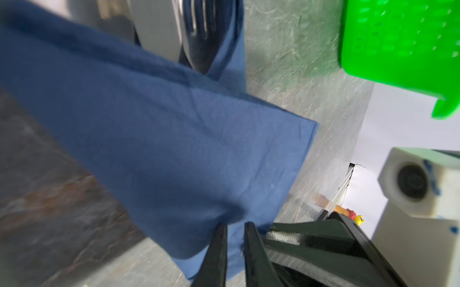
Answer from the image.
To touch the fork near (x=198, y=29), the robot must shift its gripper 0.014 m to the left, 0.097 m up and 0.025 m forward.
